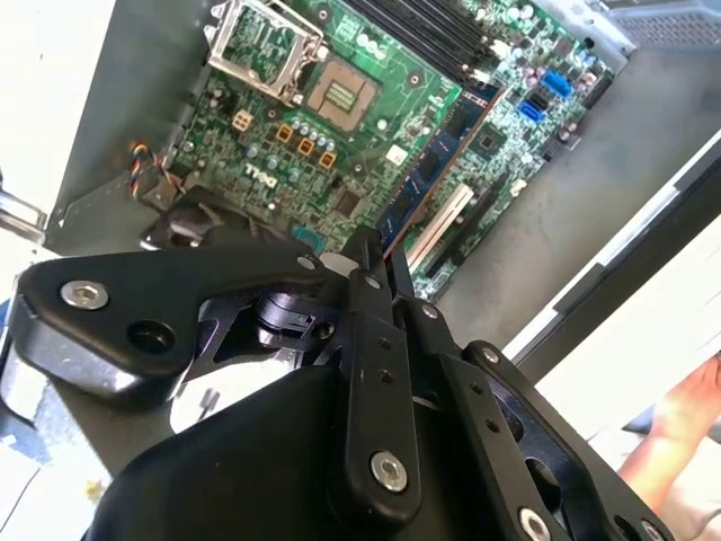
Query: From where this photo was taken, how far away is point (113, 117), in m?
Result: 0.224 meters
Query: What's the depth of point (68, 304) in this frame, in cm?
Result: 6.8 centimeters
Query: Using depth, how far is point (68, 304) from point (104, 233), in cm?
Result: 21.0 centimeters
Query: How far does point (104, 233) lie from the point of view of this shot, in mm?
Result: 250 millimeters
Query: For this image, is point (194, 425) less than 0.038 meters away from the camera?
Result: No
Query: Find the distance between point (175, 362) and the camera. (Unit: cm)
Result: 6.9 centimeters
